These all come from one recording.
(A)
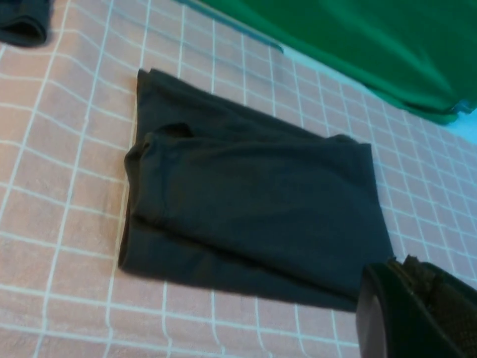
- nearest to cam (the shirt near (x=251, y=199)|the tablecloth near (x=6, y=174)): The tablecloth.
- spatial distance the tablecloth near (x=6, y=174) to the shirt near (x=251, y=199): 24 centimeters.
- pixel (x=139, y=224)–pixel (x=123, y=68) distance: 21 centimeters.
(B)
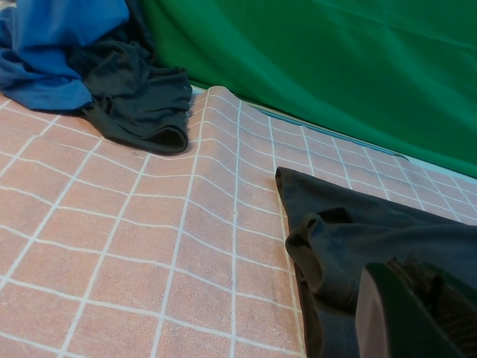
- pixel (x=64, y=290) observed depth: 28 centimeters.
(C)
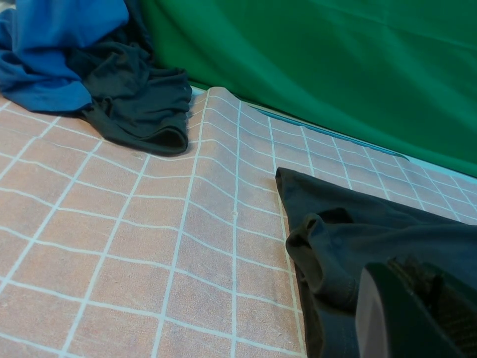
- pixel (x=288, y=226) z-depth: 42 centimeters.
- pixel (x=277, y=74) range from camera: 65 centimeters.
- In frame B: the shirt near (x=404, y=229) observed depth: 46 centimeters.
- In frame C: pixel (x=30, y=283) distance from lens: 27 centimeters.
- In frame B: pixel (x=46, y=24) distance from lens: 44 centimeters.
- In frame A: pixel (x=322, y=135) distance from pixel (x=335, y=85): 14 centimeters.
